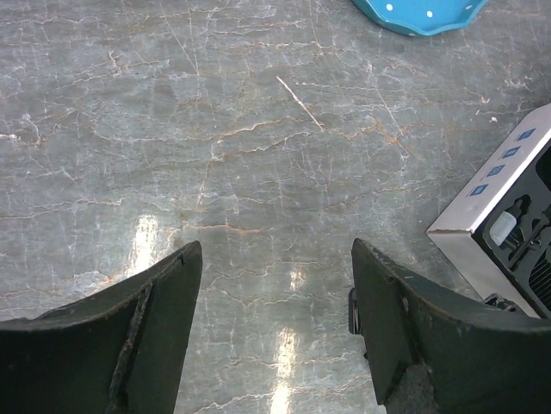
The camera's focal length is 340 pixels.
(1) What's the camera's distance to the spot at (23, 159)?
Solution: About 27.3 centimeters from the camera.
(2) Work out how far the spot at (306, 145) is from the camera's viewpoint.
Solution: I'd say 32.9 centimeters.
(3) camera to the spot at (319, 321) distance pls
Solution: Roughly 31.8 centimeters.
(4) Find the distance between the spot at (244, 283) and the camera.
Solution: About 30.5 centimeters.
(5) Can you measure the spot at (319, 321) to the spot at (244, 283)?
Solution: About 8.0 centimeters.
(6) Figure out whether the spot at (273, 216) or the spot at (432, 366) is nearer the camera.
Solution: The spot at (432, 366) is nearer the lens.
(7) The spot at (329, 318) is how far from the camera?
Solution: The camera is 32.0 centimeters from the spot at (329, 318).
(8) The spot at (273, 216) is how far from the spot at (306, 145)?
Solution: Somewhere around 7.7 centimeters.
